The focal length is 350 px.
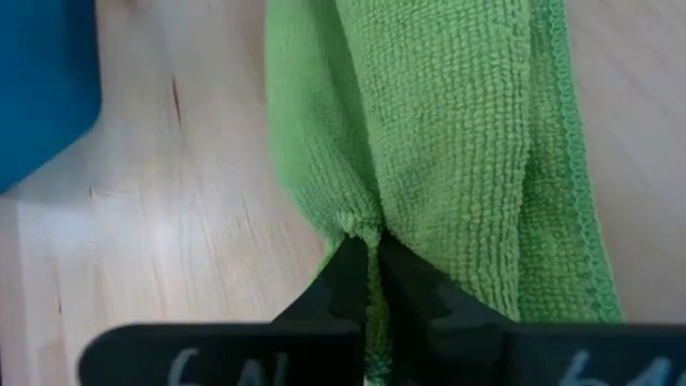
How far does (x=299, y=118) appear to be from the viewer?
0.112 meters

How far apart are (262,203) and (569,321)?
102mm

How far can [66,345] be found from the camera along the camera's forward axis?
198mm

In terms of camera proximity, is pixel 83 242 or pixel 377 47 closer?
pixel 377 47

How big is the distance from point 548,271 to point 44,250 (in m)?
0.275

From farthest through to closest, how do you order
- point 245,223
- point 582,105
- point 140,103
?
point 140,103
point 245,223
point 582,105

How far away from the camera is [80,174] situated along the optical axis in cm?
20.3

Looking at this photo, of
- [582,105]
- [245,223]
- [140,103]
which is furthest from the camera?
[140,103]

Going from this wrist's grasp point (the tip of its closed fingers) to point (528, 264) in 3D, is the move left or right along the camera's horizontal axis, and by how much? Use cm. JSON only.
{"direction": "right", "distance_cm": 3.6}

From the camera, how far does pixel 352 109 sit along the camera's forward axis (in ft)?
0.364

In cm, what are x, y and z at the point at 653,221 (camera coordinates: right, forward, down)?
(6.9, 7.7, 0.6)

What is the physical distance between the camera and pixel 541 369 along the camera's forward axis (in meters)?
0.036

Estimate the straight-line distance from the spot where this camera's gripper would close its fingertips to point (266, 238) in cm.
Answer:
4.5

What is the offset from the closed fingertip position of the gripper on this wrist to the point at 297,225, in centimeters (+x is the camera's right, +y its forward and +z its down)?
(-2.7, 1.5, -0.7)

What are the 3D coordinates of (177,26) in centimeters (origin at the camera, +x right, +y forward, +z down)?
(-7.9, 16.6, -8.0)

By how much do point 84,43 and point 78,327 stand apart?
168mm

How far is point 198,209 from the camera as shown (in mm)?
150

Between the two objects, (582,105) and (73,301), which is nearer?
(582,105)

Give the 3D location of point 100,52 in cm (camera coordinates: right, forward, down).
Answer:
(-14.2, 20.1, -8.2)

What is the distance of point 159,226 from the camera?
16.3 centimetres

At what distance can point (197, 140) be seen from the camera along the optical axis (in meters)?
0.153

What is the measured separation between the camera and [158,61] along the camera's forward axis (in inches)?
6.77

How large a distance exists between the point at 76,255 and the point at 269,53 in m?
0.171

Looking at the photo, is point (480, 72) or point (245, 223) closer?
point (480, 72)

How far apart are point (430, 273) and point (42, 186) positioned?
0.264 m

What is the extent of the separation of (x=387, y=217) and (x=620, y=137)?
0.192ft

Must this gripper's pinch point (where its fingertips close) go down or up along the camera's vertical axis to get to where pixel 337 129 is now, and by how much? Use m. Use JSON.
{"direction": "up", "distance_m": 0.039}
